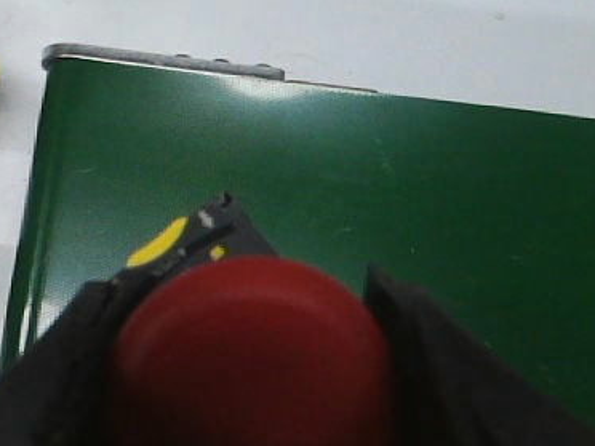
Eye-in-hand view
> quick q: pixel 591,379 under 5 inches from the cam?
No
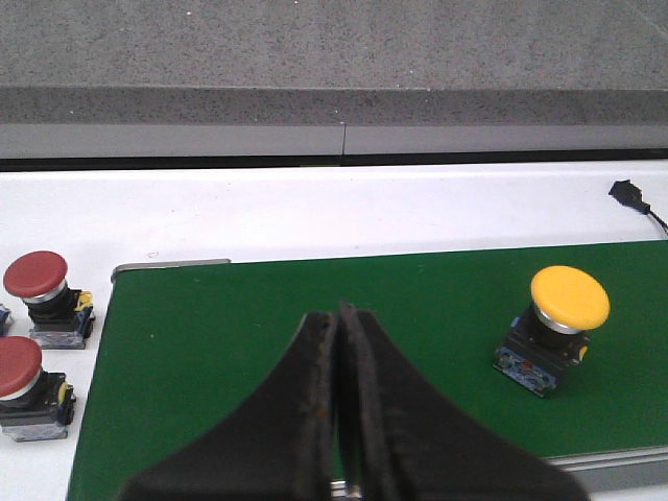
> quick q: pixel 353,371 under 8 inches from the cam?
Yes
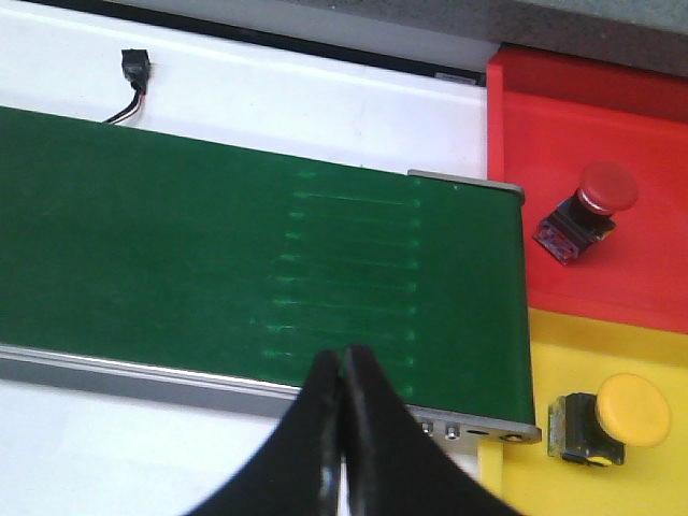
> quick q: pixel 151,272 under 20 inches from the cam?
Yes
